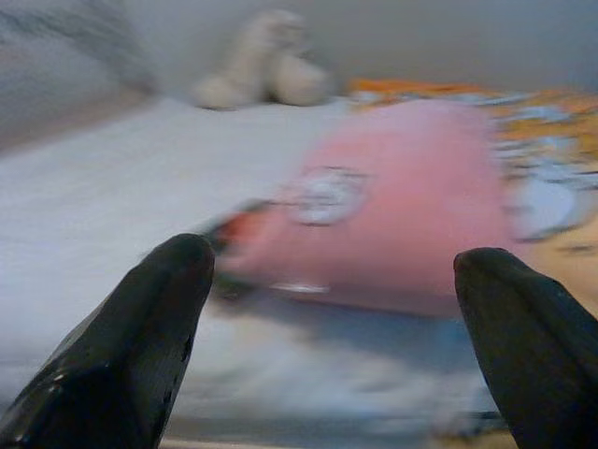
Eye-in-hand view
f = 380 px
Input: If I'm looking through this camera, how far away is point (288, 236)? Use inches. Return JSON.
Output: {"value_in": 14}
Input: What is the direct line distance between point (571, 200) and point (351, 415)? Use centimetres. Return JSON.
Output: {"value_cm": 33}
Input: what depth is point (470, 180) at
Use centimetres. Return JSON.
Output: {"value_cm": 35}
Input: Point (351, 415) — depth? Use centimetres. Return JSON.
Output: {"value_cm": 33}
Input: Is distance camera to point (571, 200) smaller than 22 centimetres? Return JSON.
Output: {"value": false}
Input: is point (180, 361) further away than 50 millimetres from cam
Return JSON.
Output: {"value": true}
